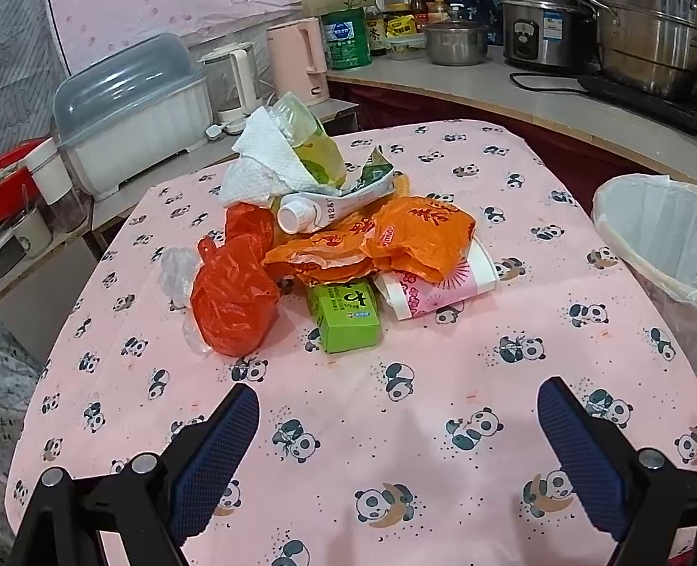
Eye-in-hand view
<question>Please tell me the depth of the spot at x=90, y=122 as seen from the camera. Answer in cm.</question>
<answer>65.7 cm.</answer>
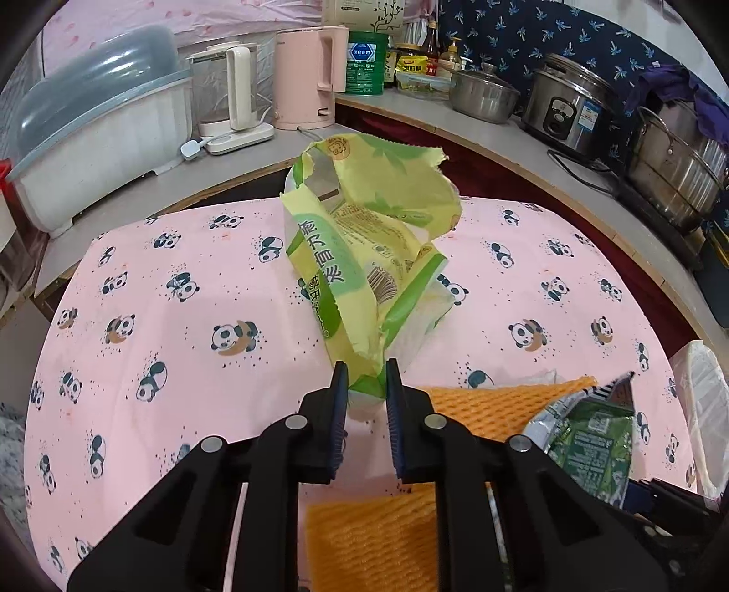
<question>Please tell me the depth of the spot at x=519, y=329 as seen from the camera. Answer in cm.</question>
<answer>19.7 cm.</answer>
